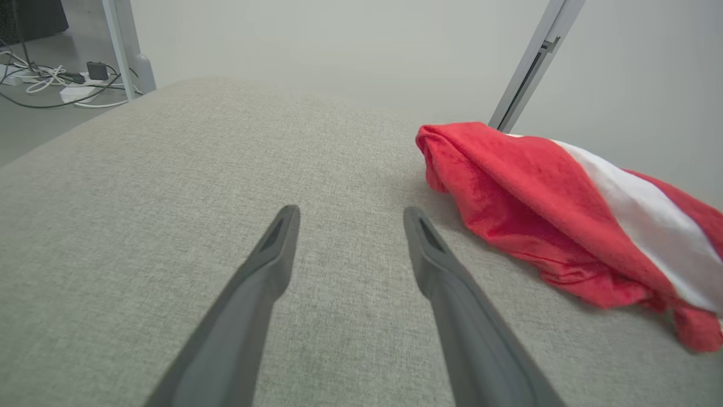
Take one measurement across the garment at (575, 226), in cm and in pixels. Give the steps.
Actual size ≈ 9.3 cm
Edges: (550, 284), (605, 160)
Size in pixels = √((605 − 550)² + (284 − 160)²) = 136 px
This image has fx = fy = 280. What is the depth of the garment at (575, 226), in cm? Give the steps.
Depth = focal length × actual size ÷ size in pixels = 280 × 9.3 ÷ 136 = 19.1 cm
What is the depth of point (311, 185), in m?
0.234
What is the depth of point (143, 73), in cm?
80.5
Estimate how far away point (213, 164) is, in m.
0.237
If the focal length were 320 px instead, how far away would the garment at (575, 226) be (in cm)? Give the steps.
Depth = focal length × actual size ÷ size in pixels = 320 × 9.3 ÷ 136 = 21.9 cm
